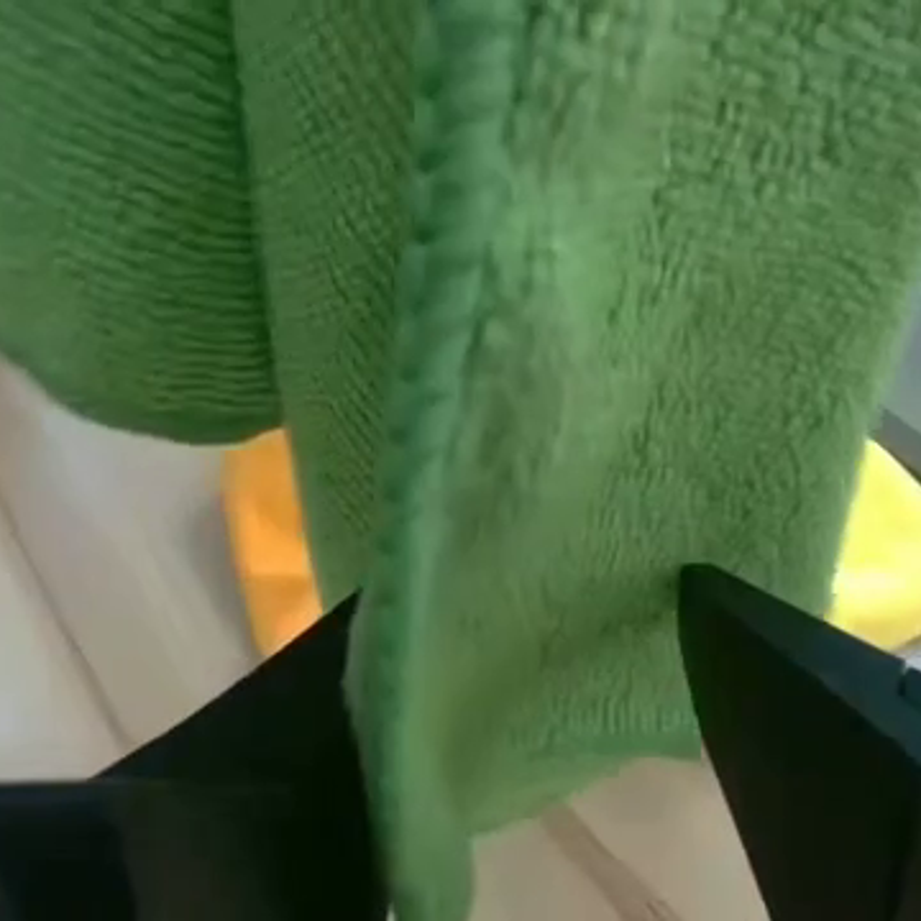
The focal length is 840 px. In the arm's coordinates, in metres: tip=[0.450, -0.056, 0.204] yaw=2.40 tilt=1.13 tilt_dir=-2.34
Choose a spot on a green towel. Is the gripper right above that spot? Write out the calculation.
Green towel: at (492, 239)
Going straight down, the gripper lands at: (571, 603)
Gap right in the image: about -0.014 m
Gap up in the image: about -0.002 m
Image right, in the arm's axes = (cos(yaw), sin(yaw)) = (cos(2.40), sin(2.40)) = (-0.737, 0.675)
Image up, in the arm's axes = (-sin(yaw), cos(yaw)) = (-0.675, -0.737)
Move = gap right * image right + gap up * image up = -0.014 * (-0.737, 0.675) + (-0.002) * (-0.675, -0.737) = (0.012, -0.008) m
Target = tip + move = (0.450, -0.056) + (0.012, -0.008) = (0.462, -0.064) m
Distance to move = sqrt(0.012^2 + (-0.008)^2) = 0.014 m
Lined up (within 0.02 m)? 0.014 < 0.02, so yes
